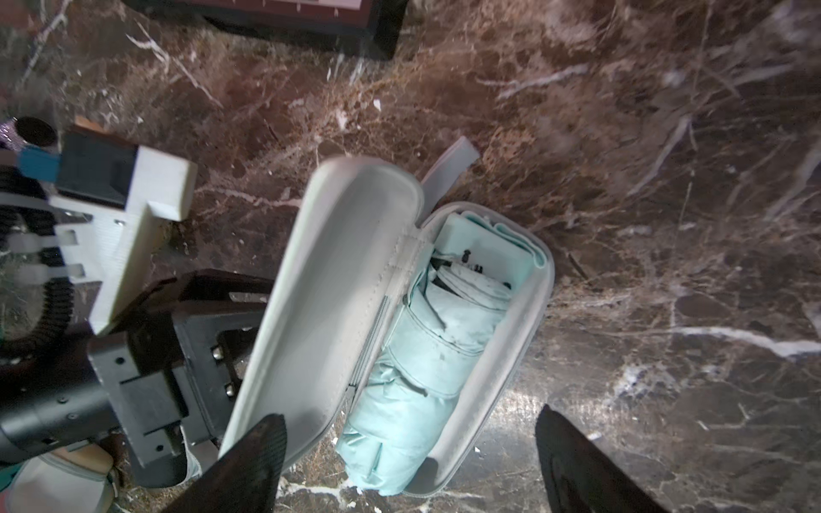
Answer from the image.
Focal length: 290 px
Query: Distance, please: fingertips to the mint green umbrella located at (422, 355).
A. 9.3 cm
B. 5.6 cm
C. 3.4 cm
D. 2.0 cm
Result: B
